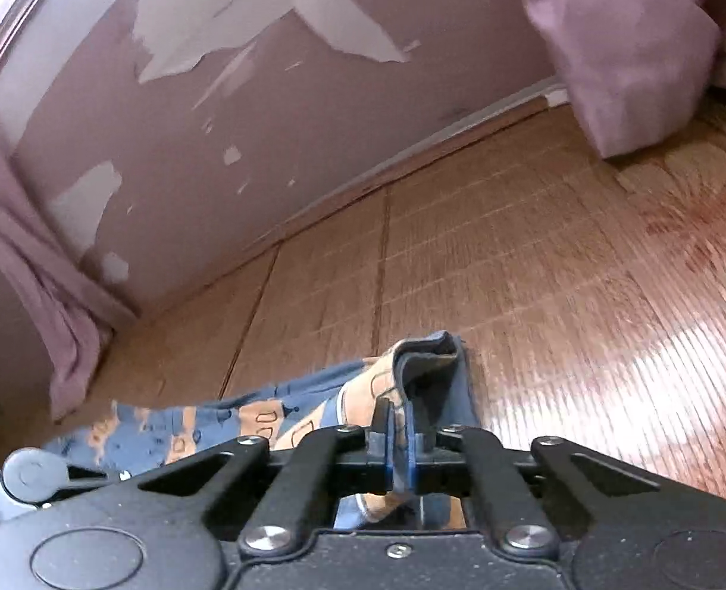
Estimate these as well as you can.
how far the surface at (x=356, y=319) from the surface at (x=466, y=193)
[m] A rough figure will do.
about 0.17m
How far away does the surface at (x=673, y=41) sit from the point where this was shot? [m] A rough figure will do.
about 0.26m
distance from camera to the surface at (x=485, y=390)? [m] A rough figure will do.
about 0.26m
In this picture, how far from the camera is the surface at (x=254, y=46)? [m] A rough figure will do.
about 0.54m
